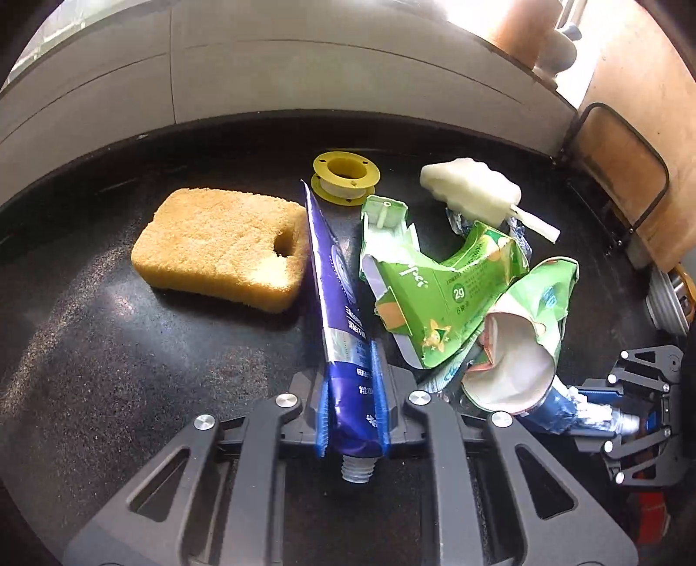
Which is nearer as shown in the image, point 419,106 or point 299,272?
point 299,272

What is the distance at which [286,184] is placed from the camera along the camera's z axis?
20.6 centimetres

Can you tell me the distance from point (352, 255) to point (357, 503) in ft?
0.482

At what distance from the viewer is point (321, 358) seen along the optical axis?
0.441 ft

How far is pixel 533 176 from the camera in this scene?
0.385 metres

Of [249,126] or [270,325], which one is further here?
[249,126]

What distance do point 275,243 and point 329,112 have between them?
0.170 meters

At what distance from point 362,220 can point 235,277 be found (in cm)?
10.3

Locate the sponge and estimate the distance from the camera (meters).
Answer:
(222, 247), 0.125 meters

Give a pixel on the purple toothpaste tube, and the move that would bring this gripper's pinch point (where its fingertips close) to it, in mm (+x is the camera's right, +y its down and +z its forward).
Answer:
[343, 314], offset (-2, -21, -16)

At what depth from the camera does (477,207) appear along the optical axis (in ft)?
0.601

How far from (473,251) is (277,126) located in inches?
7.84

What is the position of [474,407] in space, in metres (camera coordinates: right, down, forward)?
(0.073, 0.072, 0.131)

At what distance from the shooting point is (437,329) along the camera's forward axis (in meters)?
0.117

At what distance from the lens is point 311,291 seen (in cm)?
15.4

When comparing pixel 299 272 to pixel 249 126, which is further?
pixel 249 126

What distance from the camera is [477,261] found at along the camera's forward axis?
0.135 metres

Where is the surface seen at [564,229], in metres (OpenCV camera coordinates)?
(0.325, -0.081, 0.301)

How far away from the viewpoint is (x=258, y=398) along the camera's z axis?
0.115 metres
